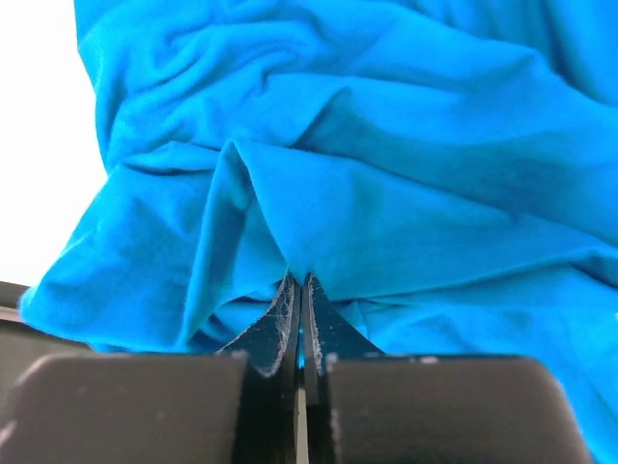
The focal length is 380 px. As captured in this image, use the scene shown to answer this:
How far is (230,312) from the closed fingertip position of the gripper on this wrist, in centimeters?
3.2

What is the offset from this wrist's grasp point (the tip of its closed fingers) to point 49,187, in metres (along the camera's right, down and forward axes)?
(-0.118, -0.042, 0.025)

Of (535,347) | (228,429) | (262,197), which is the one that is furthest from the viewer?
(535,347)

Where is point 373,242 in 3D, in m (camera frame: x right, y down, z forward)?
(0.024, 0.003, 0.140)

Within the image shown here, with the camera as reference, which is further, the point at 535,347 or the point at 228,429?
the point at 535,347

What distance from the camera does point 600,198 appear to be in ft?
0.421

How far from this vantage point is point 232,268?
0.142m

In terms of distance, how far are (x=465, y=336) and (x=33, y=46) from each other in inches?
8.47

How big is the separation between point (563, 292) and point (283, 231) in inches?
4.04

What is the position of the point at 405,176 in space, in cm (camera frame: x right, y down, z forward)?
(3.6, -2.0, 13.7)

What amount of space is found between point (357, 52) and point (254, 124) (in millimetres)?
44

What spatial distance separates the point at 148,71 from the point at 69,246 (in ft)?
0.232

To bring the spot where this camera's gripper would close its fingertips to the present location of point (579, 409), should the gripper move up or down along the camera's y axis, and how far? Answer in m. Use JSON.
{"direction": "down", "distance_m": 0.050}

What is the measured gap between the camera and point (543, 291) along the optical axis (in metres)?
0.135

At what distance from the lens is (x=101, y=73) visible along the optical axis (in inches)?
5.23

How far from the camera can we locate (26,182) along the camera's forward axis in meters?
0.175

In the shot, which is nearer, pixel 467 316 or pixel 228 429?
pixel 228 429

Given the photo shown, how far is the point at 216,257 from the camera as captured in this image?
13.8 cm

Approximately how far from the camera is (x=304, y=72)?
135mm

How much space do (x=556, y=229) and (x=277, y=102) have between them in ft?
0.355

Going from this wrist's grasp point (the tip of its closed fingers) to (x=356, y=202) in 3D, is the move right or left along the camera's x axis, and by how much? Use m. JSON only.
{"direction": "right", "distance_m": 0.020}

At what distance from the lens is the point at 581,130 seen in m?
0.114

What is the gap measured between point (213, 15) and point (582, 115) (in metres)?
0.123

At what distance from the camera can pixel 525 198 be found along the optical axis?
135 millimetres

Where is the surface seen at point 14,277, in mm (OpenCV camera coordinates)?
(-150, 23, 191)

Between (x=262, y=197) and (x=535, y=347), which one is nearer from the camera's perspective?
(x=262, y=197)

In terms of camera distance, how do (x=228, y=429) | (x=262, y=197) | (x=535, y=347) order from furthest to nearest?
(x=535, y=347) > (x=262, y=197) > (x=228, y=429)
